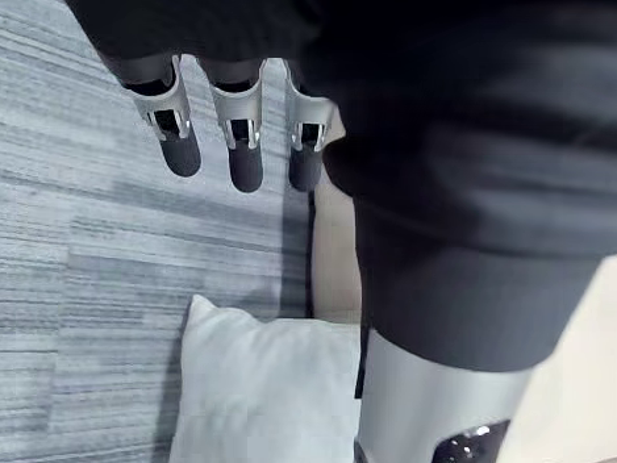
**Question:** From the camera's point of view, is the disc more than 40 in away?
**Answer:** I can't spot any disc.

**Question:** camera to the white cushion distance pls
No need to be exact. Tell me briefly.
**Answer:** In this image, the depth of the white cushion is roughly 19 in.

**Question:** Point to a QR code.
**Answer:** There isn't a QR code in this view.

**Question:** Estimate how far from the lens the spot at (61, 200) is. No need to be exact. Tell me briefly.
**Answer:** From the viewpoint of this photo, the spot at (61, 200) is 20 in away.

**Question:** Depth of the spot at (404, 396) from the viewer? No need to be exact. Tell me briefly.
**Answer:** Along the camera's viewing axis, the spot at (404, 396) is 3 in out.

